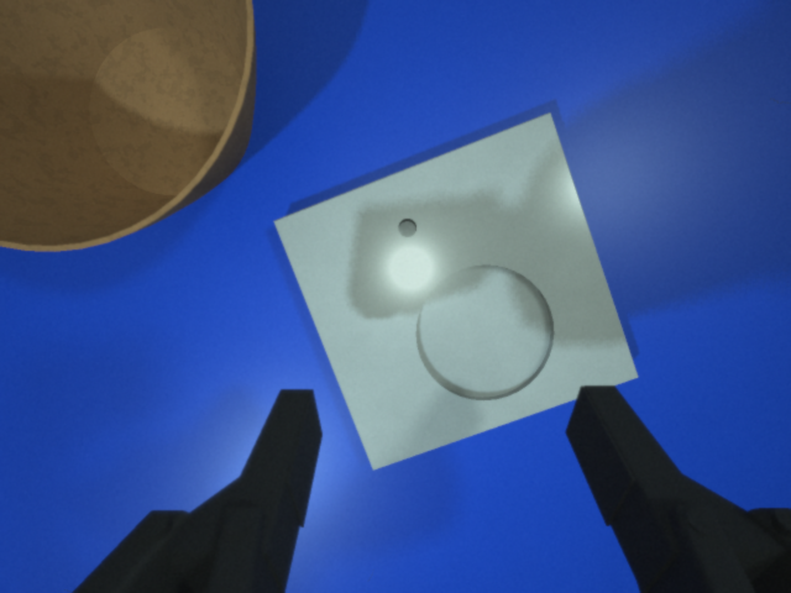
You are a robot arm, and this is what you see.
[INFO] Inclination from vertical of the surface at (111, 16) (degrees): 24 degrees
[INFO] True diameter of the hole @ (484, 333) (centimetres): 5.3 centimeters
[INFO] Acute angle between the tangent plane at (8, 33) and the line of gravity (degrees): 23 degrees
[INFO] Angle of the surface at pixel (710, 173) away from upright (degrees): 90 degrees
